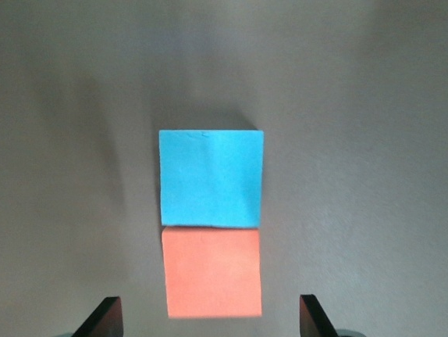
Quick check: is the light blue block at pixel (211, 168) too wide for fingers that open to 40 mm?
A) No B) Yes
B)
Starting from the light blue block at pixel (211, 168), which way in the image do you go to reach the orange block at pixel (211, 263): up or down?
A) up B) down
B)
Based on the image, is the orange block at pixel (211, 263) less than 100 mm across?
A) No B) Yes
B)
